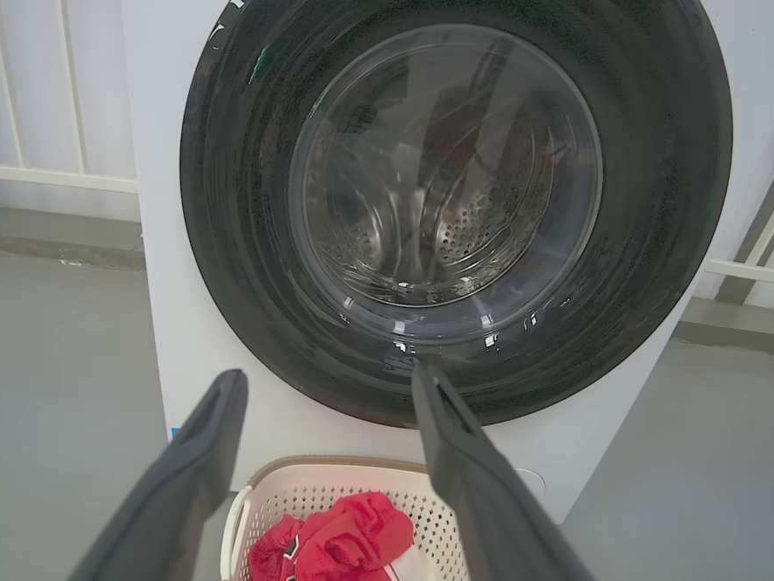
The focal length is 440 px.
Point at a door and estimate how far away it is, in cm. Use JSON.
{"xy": [656, 174], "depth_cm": 35.5}
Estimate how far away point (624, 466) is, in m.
0.779
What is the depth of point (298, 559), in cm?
46.4
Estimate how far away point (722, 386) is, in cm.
104.2
